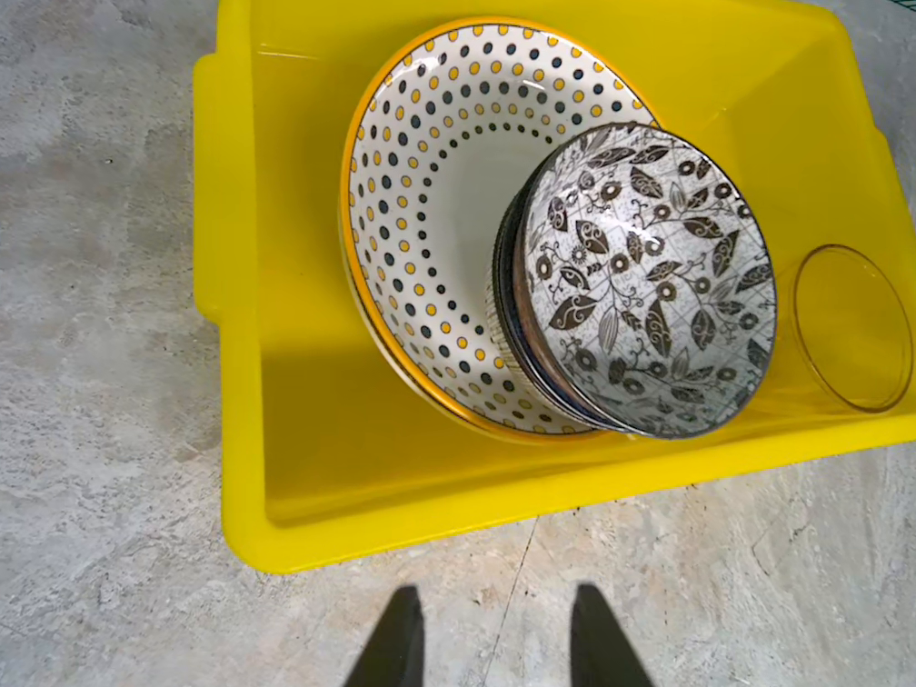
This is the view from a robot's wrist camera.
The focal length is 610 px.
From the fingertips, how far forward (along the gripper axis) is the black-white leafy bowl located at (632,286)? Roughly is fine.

Close to 188 mm.

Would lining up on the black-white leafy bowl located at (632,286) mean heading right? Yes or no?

Yes.

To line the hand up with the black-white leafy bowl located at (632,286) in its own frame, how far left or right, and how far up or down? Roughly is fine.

Move 66 mm to the right and 52 mm down.

